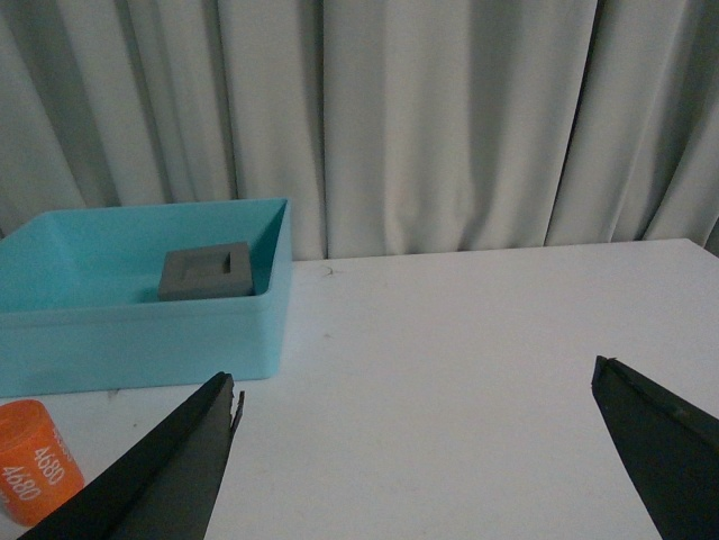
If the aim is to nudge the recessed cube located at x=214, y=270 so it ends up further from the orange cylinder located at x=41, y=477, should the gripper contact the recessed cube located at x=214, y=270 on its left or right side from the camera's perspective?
left
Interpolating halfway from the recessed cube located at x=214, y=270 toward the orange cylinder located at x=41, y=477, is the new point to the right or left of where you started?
left
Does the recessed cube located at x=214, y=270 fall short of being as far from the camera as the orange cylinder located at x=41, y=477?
no
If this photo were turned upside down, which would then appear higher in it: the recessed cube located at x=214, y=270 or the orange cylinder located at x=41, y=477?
the orange cylinder
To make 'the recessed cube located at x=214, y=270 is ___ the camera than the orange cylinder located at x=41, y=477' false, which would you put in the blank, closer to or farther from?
closer to
